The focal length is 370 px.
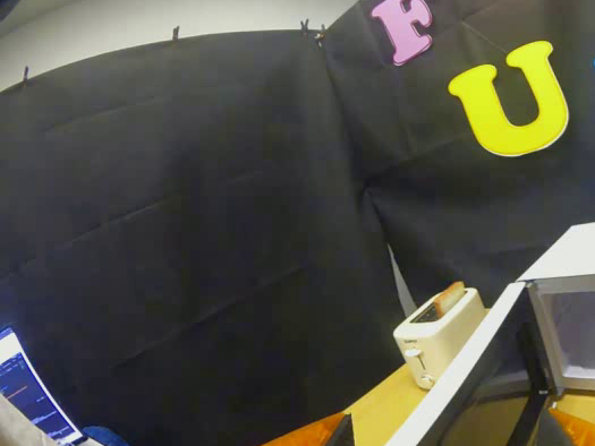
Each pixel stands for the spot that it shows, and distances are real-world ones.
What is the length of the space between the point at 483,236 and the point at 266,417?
0.86 m

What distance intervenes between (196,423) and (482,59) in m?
1.35

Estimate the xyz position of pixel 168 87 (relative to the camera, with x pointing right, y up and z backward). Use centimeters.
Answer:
(-45.1, 48.2, -105.6)

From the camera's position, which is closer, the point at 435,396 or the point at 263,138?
the point at 435,396

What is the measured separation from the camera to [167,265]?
3.108ft

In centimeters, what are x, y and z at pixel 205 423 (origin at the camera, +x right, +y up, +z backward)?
(-30.8, -58.5, -86.3)

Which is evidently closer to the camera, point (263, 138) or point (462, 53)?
point (462, 53)

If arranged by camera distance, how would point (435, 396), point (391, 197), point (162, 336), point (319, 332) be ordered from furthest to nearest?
point (391, 197) > point (319, 332) > point (162, 336) > point (435, 396)

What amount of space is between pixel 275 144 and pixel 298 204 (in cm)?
23.0

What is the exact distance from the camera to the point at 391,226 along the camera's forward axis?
120.0 cm

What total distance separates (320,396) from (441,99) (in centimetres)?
105.5

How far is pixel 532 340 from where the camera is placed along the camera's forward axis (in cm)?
37.6

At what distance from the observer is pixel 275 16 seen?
1.43 meters

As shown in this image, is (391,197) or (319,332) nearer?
(319,332)

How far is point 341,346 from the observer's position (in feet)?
3.47

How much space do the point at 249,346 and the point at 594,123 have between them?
107.7cm

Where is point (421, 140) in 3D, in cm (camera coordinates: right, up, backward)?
(35.0, 28.9, -104.9)

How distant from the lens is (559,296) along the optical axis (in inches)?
15.92

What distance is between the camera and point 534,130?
2.443 ft

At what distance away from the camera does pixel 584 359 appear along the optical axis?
1.285ft

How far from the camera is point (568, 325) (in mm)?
410

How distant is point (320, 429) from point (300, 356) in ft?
3.12

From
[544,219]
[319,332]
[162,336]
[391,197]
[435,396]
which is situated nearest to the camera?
[435,396]
